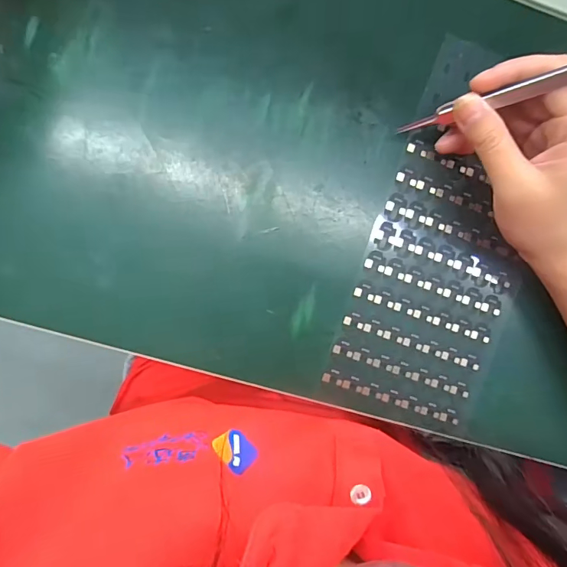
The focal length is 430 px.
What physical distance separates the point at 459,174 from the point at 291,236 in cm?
12.3

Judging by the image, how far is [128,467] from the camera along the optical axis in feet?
0.713

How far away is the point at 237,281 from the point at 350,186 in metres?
0.099

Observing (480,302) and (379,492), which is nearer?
(379,492)

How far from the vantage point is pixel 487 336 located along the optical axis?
11.63 inches

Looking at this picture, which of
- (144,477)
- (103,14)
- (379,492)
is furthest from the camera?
(103,14)

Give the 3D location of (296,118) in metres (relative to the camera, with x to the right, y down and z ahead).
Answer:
(0.010, -0.109, 0.285)

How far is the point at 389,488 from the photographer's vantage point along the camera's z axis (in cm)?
24.6

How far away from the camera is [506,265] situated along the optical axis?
0.293 metres

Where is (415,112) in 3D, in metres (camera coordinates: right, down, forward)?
(0.089, -0.115, 0.286)

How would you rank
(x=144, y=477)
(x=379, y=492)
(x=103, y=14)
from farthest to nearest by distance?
1. (x=103, y=14)
2. (x=379, y=492)
3. (x=144, y=477)

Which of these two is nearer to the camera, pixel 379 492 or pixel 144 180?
pixel 379 492

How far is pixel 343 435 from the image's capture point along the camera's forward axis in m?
0.278

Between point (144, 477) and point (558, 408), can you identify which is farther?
point (558, 408)

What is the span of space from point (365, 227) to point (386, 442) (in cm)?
14.2

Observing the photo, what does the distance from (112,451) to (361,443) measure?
14.6 cm

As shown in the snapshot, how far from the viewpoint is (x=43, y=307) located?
0.288 metres

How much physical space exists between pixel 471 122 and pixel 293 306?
155 millimetres

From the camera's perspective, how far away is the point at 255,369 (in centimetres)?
29.0

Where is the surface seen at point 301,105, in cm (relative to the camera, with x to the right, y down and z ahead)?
(1.3, -11.7, 28.5)

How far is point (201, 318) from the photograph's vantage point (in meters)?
0.290

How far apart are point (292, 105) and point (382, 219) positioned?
9.6 centimetres

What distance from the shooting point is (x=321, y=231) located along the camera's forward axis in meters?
0.290
